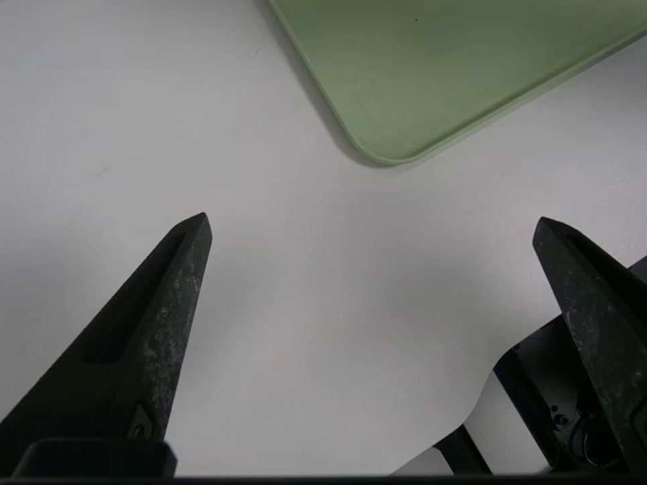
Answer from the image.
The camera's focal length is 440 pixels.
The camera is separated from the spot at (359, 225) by 11.3 inches.
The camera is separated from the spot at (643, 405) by 3.1 inches.
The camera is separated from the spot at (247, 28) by 11.5 inches.
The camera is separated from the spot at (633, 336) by 3.2 inches.
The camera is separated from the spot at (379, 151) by 11.5 inches.
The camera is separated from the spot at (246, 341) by 10.8 inches.
